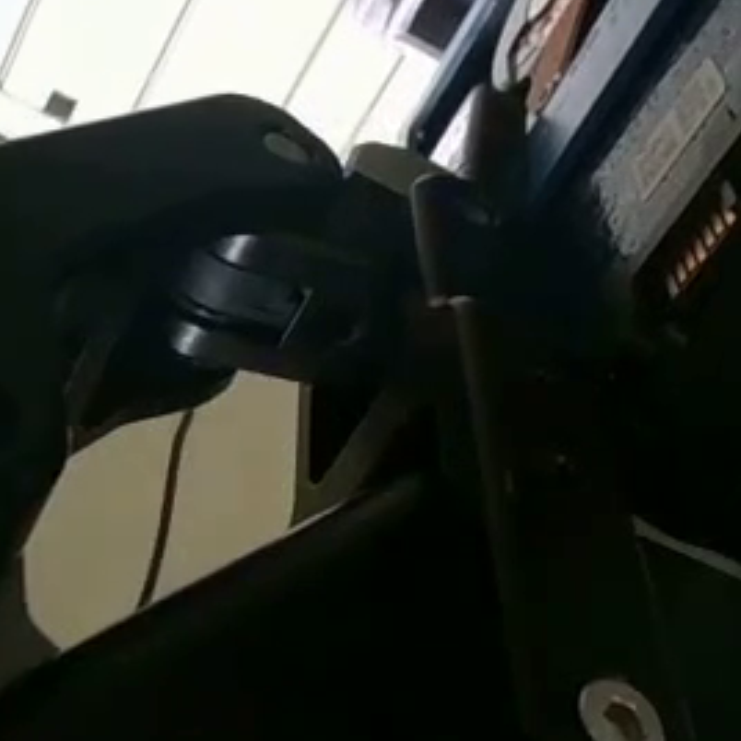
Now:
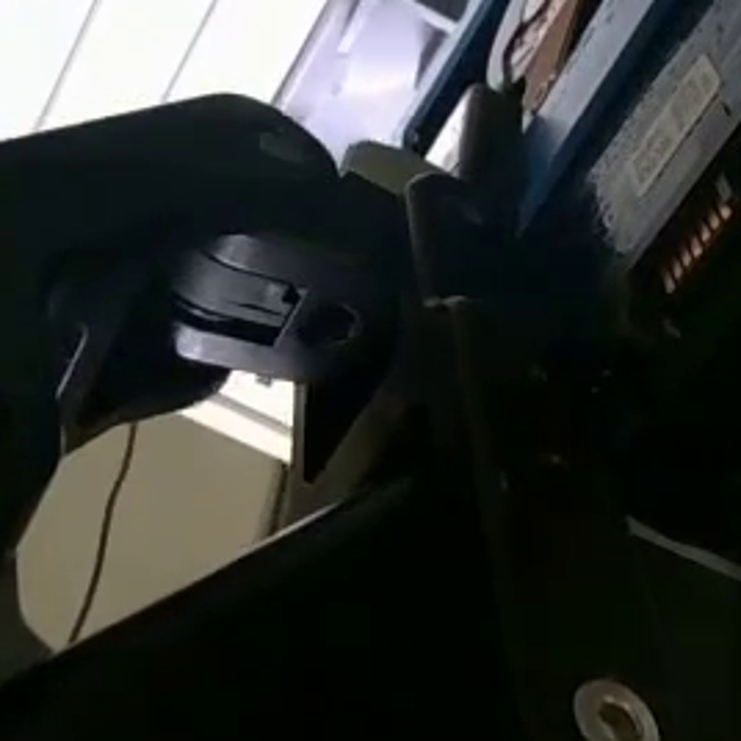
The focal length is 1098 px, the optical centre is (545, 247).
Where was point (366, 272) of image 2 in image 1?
on the gripper
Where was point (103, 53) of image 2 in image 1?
out of view
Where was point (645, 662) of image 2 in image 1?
on the gripper
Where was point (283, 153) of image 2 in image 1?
on the gripper
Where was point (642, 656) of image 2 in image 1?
on the gripper
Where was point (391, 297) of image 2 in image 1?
on the gripper
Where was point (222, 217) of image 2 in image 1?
on the gripper
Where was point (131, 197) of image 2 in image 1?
on the gripper
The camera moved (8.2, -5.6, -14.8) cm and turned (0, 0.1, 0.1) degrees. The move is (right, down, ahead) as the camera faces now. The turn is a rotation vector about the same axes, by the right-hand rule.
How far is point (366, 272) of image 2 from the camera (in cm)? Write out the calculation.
Match in image 1: it moves with the camera, so can't triangulate
Depth by eye ≈ 10.5 cm
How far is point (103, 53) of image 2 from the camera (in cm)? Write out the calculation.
Match in image 1: out of view, so can't triangulate
Depth by eye ≈ 44.4 cm
